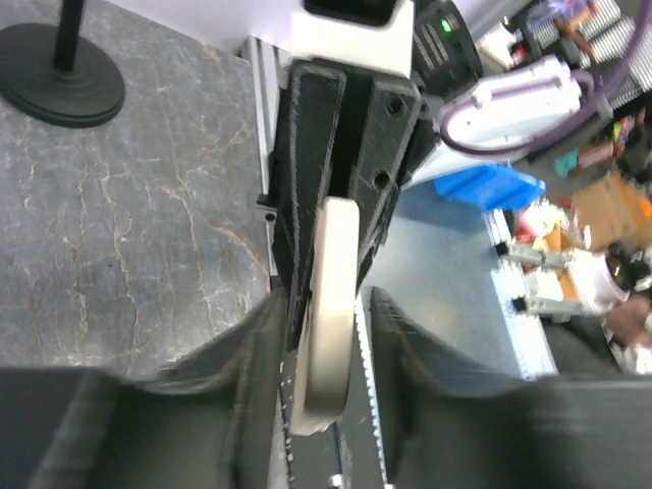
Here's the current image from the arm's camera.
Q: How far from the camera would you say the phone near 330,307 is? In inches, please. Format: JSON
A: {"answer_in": 4.6}
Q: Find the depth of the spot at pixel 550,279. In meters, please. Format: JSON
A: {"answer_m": 0.879}
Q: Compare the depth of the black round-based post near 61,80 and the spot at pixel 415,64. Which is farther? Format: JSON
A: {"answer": "black round-based post near 61,80"}
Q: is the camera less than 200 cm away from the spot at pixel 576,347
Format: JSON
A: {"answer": true}
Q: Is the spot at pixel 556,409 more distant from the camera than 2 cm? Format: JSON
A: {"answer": true}
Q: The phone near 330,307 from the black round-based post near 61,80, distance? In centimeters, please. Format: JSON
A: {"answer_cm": 40.3}
